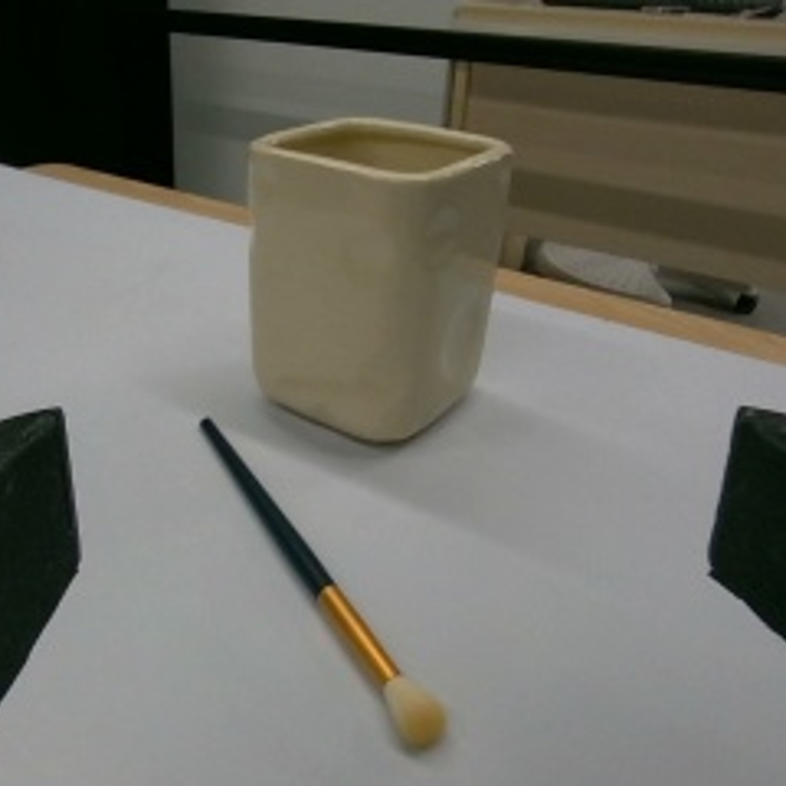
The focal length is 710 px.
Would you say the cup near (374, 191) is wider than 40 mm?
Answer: yes
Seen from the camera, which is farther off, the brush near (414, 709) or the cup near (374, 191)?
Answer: the cup
